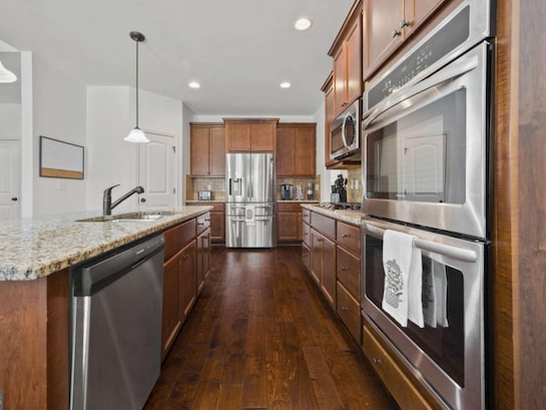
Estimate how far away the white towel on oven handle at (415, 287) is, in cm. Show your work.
Opposite edges: (413, 246), (416, 325)
Physical size: about 27.5 cm
Apparent size = sqrt((416 - 413)^2 + (325 - 246)^2) = 79 px
Focal length: about 260 px
Depth = focal length * physical size / apparent size = 260 * 27.5 / 79 = 90.5 cm
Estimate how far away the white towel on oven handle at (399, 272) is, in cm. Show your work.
Opposite edges: (400, 231), (395, 321)
Physical size: about 34.6 cm
Apparent size = sqrt((400 - 395)^2 + (321 - 231)^2) = 90 px
Depth = focal length * physical size / apparent size = 260 * 34.6 / 90 = 100.0 cm
